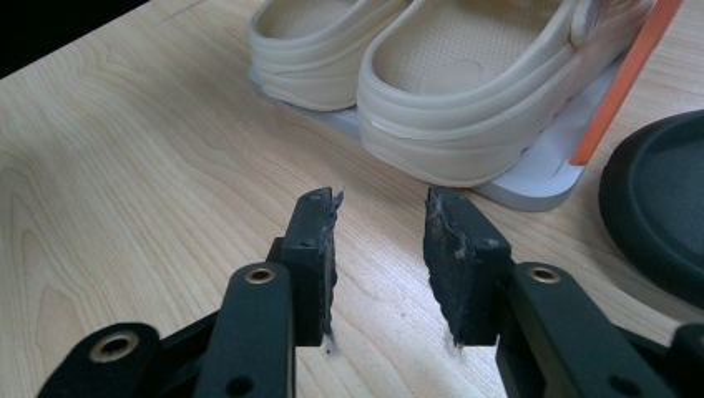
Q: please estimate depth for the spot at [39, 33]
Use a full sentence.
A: The distance between the lens and the spot at [39, 33] is 42.8cm.
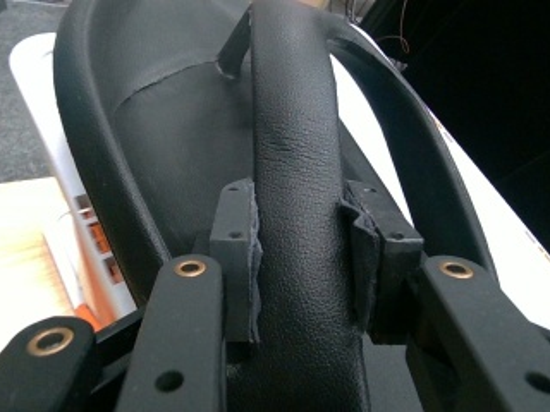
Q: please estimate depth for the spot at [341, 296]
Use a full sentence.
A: The distance between the lens and the spot at [341, 296] is 8.9cm.
